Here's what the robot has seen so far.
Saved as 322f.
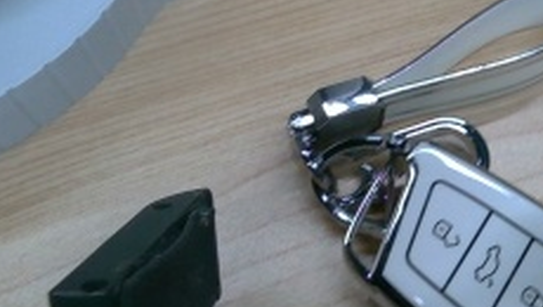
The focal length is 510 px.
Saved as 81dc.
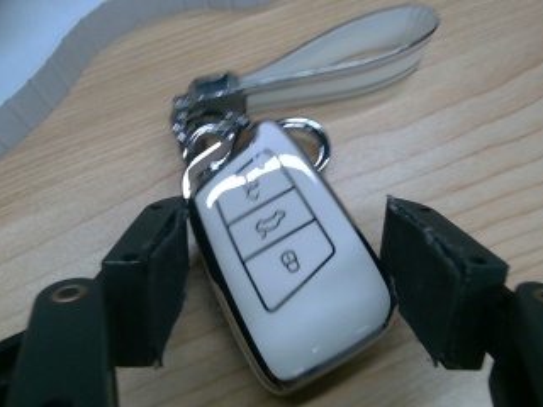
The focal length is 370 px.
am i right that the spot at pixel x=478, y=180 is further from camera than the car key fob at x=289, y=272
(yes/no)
yes
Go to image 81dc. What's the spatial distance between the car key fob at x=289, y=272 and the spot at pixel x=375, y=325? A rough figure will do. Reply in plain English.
It comes to 2 cm.
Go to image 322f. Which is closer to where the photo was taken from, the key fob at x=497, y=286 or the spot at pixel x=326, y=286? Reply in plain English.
I'd say the key fob at x=497, y=286.
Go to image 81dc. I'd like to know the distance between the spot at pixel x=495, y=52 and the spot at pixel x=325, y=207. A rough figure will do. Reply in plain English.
Straight line: 11 cm.
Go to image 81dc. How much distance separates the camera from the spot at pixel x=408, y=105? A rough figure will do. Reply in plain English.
About 14 cm.
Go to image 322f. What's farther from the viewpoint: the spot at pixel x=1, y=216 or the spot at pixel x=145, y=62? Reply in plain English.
The spot at pixel x=145, y=62, I'd say.
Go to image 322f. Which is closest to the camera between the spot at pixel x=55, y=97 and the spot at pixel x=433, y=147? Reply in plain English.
The spot at pixel x=433, y=147 is the nearer one.
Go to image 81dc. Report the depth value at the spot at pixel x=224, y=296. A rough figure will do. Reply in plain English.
That's 8 cm.
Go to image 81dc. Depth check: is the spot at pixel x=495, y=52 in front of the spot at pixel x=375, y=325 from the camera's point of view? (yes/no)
no
